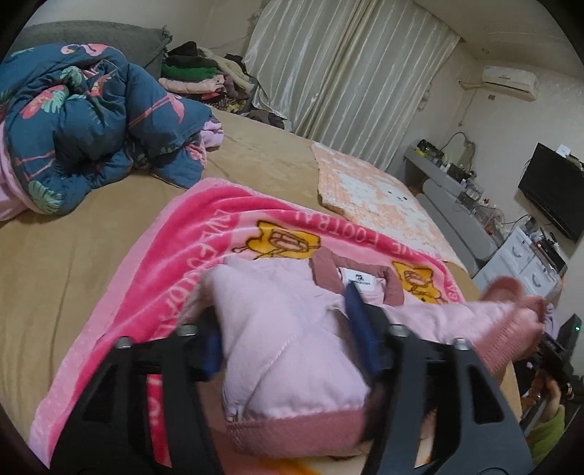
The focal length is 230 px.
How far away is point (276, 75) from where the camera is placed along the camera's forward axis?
208.2cm

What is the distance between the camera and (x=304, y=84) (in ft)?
6.857

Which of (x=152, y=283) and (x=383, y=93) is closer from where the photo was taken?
(x=152, y=283)

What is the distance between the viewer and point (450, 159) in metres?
2.194

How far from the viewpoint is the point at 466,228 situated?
1446 mm

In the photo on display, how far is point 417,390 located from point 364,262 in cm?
54.5

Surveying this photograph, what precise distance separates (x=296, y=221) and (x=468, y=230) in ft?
5.439

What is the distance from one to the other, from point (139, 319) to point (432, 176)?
2559 mm

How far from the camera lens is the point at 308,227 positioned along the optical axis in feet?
1.927

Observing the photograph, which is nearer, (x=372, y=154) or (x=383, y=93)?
(x=383, y=93)

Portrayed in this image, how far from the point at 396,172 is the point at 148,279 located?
9.995 ft

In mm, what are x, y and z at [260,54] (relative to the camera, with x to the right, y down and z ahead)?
(-339, -1954, 1883)

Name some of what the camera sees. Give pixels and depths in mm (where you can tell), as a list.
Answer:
- TV (551, 197)
- crumpled blue flamingo quilt (84, 121)
- pink cartoon blanket (175, 263): 363 mm
- peach blanket (372, 197): 1020 mm
- pale pink quilted jacket (285, 351)
- tan bed sheet (73, 263)

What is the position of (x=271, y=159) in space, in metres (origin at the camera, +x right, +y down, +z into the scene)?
(-0.091, -0.325, 0.956)

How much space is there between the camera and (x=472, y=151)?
183.8 cm

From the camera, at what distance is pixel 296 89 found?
216.7 cm

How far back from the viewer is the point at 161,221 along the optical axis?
0.411 metres

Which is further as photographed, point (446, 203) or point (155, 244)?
point (446, 203)
